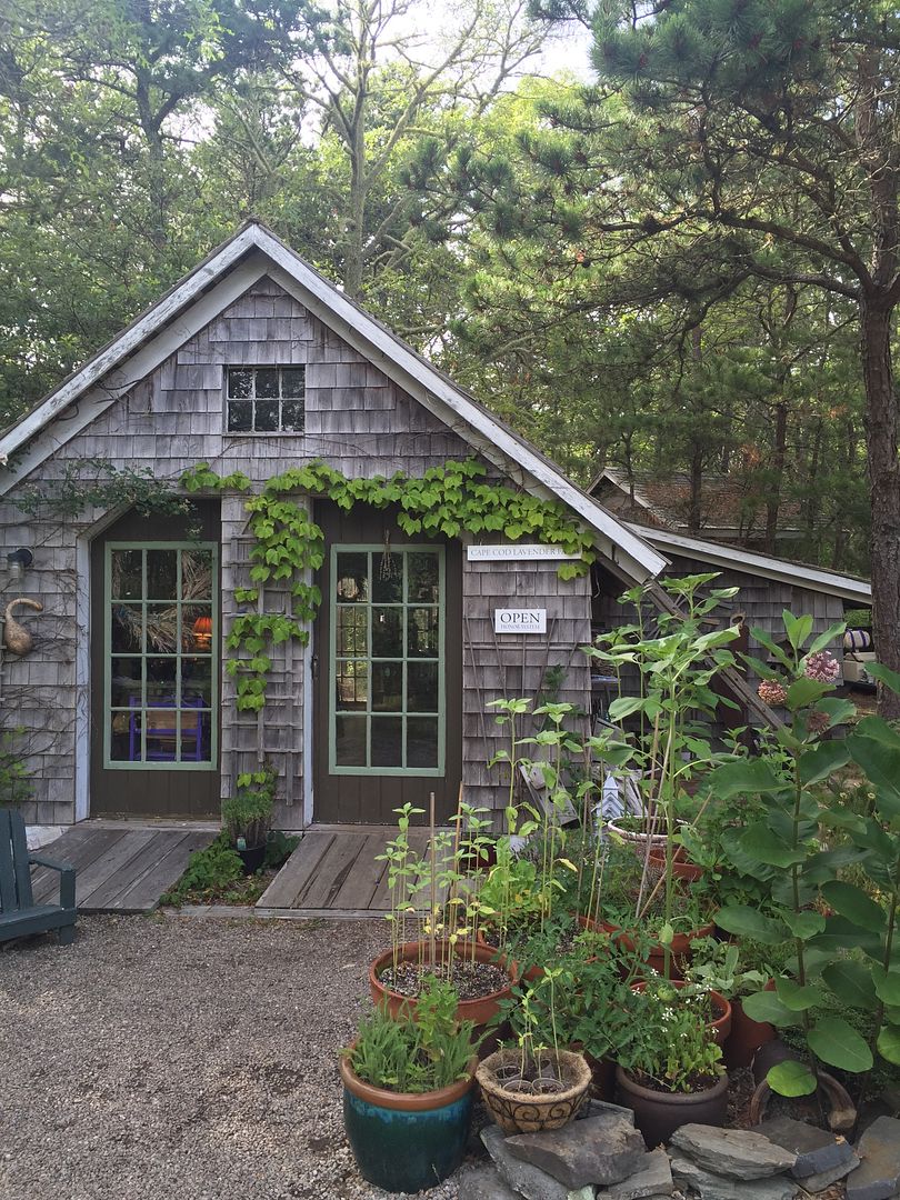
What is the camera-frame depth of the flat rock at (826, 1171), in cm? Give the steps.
Opposite edges: (793, 1178), (858, 1155)
Actual size parallel to the image plane ≈ 20.7 cm
Apparent size = √((858 - 793)² + (1178 - 1155)²) = 69 px
Focal length ≈ 850 px
Distance from the camera = focal length × actual size / apparent size = 850 × 20.7 / 69 = 255.0 cm
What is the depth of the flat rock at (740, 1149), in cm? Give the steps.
Opposite edges: (669, 1143), (795, 1160)
Actual size parallel to the image plane ≈ 37.8 cm
Apparent size = √((795 - 669)² + (1160 - 1143)²) = 127 px
Distance from the camera = focal length × actual size / apparent size = 850 × 37.8 / 127 = 253.0 cm
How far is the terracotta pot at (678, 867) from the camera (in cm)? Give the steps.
Opposite edges: (648, 858), (702, 869)
Actual size parallel to the image plane ≈ 25.0 cm
Apparent size = √((702 - 648)² + (869 - 858)²) = 55 px
Distance from the camera = focal length × actual size / apparent size = 850 × 25.0 / 55 = 386.4 cm
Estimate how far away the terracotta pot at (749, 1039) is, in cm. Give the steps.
Opposite edges: (737, 999), (737, 1068)
Actual size parallel to the image plane ≈ 25.7 cm
Apparent size = 1068 - 999 = 69 px
Distance from the camera = focal length × actual size / apparent size = 850 × 25.7 / 69 = 316.6 cm
